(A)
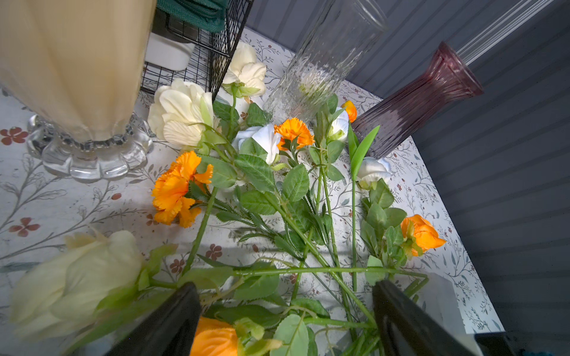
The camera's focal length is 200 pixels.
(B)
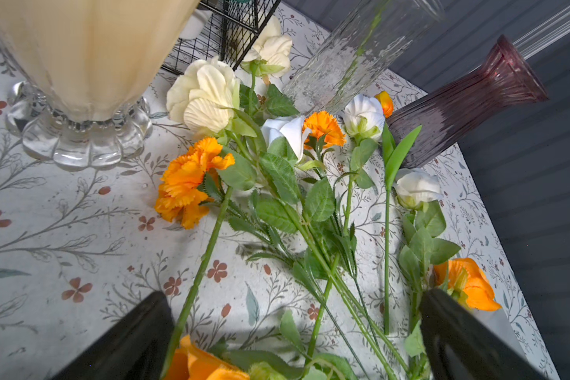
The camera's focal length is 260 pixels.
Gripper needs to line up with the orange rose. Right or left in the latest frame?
left
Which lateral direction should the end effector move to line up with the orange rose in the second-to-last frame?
right
